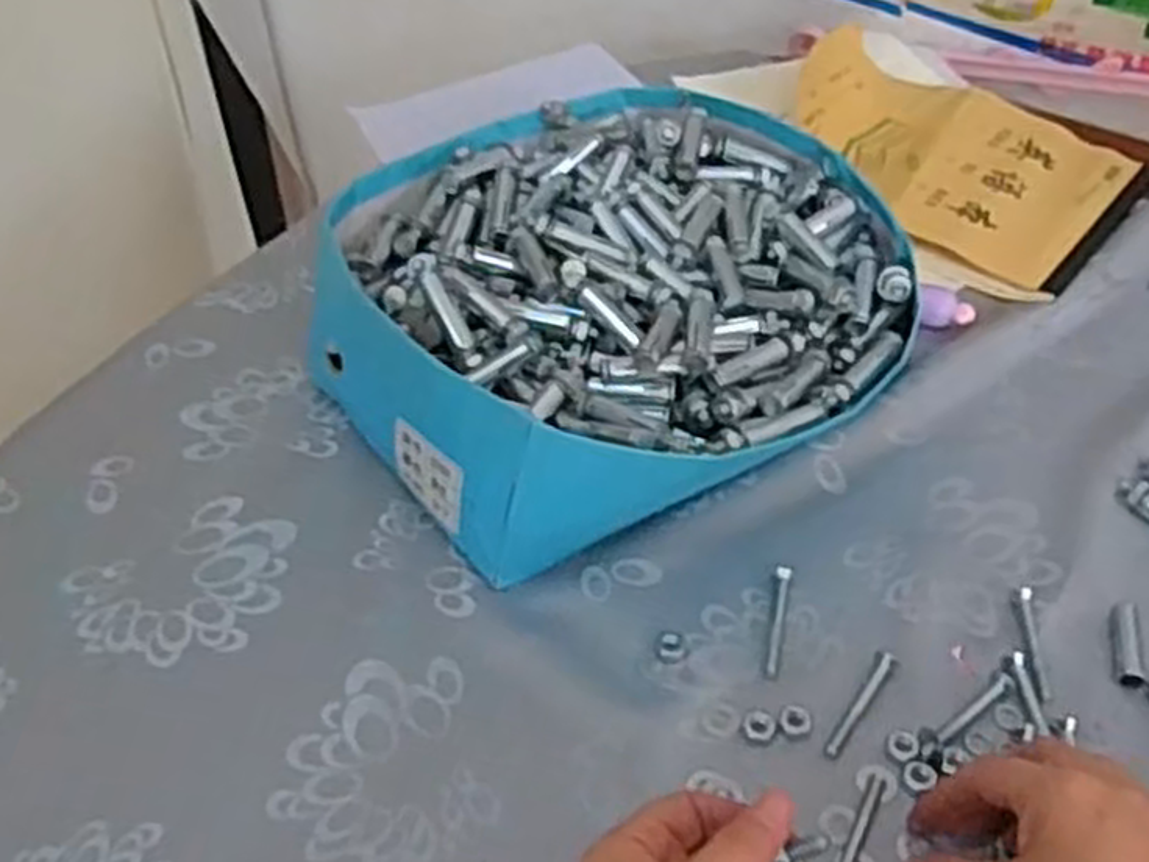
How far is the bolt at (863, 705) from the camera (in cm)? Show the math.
Edges: (890, 652), (830, 759)
True size ≈ 5.2 cm
Size in the image = sqrt((890 - 830)^2 + (759 - 652)^2) = 123 px
Focal length ≈ 1190 px
Distance from the camera = focal length * true size / size in the image = 1190 * 5.2 / 123 = 50.3 cm
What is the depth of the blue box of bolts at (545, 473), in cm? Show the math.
Edges: (353, 425), (863, 178)
True size ≈ 30.0 cm
Size in the image = sqrt((863 - 353)^2 + (425 - 178)^2) = 567 px
Distance from the camera = focal length * true size / size in the image = 1190 * 30.0 / 567 = 63.0 cm
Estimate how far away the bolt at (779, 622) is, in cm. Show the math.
Edges: (784, 565), (767, 678)
True size ≈ 5.2 cm
Size in the image = sqrt((784 - 767)^2 + (678 - 565)^2) = 114 px
Distance from the camera = focal length * true size / size in the image = 1190 * 5.2 / 114 = 54.3 cm
